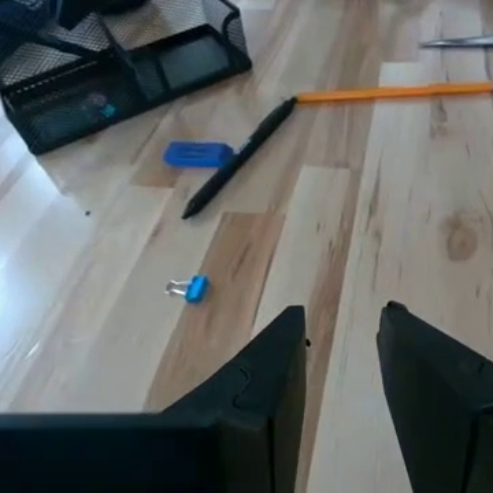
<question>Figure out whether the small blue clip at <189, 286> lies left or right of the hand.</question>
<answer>left</answer>
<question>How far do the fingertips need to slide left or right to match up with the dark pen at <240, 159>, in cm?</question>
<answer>left 6</answer>
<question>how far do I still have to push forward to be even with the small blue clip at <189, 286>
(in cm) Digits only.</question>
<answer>13</answer>
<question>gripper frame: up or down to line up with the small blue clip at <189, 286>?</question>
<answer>down</answer>
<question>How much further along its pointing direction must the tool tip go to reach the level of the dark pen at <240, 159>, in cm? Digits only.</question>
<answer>22</answer>
